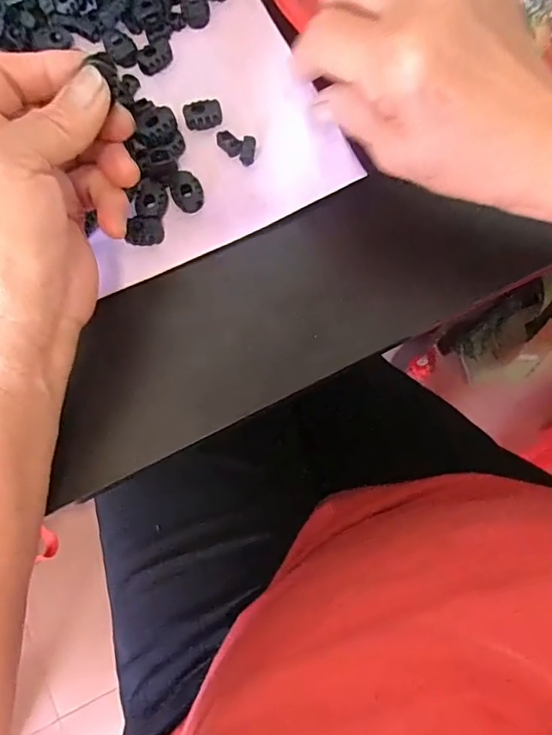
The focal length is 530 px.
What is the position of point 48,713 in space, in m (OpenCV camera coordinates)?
(-0.382, 0.580, 0.894)

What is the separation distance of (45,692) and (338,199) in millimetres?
977

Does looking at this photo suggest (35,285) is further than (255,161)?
No

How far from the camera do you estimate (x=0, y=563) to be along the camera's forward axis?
21.4cm

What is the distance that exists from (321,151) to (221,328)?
114mm

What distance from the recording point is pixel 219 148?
306 mm

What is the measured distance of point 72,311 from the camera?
224 mm

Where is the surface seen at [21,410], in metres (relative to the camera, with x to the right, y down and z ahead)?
(-0.101, 0.017, 0.211)

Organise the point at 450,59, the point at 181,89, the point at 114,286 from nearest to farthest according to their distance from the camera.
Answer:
the point at 450,59 < the point at 114,286 < the point at 181,89

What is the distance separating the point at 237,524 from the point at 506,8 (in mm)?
332

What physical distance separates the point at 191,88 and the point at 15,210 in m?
0.170

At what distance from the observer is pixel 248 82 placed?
0.314 metres

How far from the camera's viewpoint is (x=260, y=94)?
310 mm

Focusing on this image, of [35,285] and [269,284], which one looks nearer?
[35,285]

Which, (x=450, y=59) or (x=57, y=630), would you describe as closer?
(x=450, y=59)

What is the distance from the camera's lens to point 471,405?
1.016 m

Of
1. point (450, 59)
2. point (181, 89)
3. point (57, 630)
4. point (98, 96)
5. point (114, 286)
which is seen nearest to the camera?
point (450, 59)

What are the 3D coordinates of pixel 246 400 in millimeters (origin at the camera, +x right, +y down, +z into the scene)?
(-16, 18, 285)

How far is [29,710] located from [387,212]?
99.6 centimetres

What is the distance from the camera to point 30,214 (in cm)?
19.7

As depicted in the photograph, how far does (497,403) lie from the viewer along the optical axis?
0.994 meters

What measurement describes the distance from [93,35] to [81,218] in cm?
14.4

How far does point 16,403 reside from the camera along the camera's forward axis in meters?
0.209
